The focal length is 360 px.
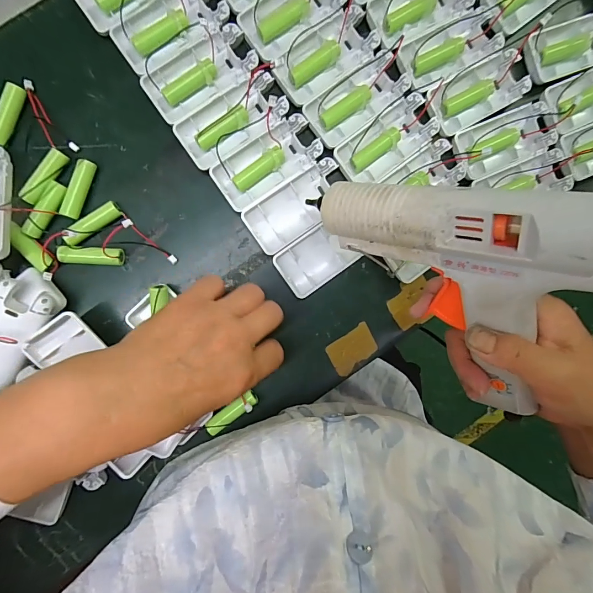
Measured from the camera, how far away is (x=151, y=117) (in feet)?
0.988

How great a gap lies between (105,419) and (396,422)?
170 millimetres

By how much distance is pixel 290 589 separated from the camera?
0.497 feet

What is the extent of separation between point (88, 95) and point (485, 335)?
362mm

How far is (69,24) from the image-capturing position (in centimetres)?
29.8

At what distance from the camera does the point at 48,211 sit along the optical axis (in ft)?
0.972

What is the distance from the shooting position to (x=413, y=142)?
32.7 cm

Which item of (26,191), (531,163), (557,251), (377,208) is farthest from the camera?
(531,163)

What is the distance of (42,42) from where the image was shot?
11.70 inches

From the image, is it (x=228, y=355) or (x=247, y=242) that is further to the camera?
(x=247, y=242)

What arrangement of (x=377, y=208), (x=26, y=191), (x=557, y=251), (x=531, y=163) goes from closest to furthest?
(x=557, y=251), (x=377, y=208), (x=26, y=191), (x=531, y=163)

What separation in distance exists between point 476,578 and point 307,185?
0.942 ft

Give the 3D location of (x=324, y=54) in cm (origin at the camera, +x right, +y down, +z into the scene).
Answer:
(2.4, -20.5, 30.5)

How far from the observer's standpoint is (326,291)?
33.0 centimetres

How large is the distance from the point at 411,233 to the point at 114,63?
11.09 inches

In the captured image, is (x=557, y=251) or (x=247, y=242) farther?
(x=247, y=242)

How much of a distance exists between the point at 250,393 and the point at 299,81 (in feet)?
0.899

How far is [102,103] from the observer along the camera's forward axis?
30.5 cm

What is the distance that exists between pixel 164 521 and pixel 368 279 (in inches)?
9.37

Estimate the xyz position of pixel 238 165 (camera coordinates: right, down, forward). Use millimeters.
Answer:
(-51, -114, 312)

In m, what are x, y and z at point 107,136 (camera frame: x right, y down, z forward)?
(-0.163, -0.138, 0.309)

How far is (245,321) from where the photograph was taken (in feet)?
0.836

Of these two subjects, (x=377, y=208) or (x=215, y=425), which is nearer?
(x=377, y=208)
